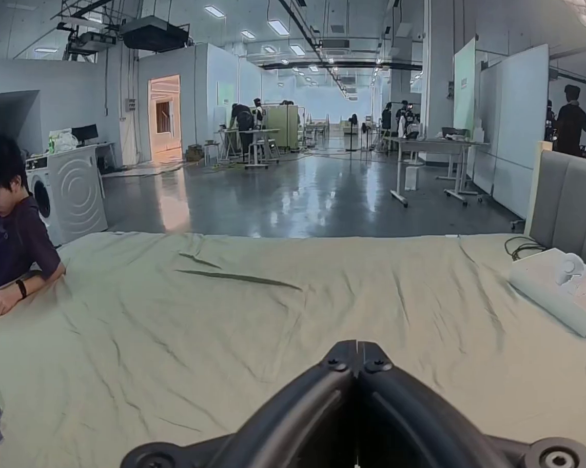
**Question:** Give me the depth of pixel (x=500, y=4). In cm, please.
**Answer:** The camera is 386.1cm from pixel (x=500, y=4).

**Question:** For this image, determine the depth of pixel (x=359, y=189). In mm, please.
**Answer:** 3790mm.

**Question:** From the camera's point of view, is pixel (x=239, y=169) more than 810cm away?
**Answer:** No

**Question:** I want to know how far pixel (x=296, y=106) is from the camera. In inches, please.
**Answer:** Roughly 249.0in.

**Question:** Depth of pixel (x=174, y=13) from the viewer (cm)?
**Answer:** Maybe 543.5cm.

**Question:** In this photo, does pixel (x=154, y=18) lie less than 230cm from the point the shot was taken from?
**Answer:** No

